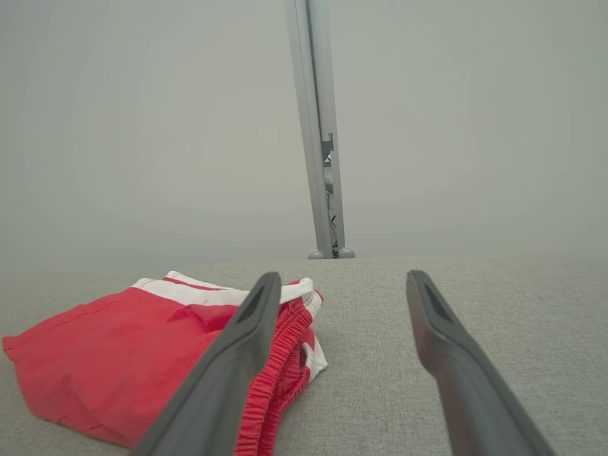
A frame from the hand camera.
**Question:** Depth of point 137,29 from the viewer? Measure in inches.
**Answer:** 25.2

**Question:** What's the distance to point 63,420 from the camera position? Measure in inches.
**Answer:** 8.5

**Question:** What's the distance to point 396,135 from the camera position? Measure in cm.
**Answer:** 63.3

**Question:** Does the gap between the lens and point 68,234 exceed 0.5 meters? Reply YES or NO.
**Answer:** YES.

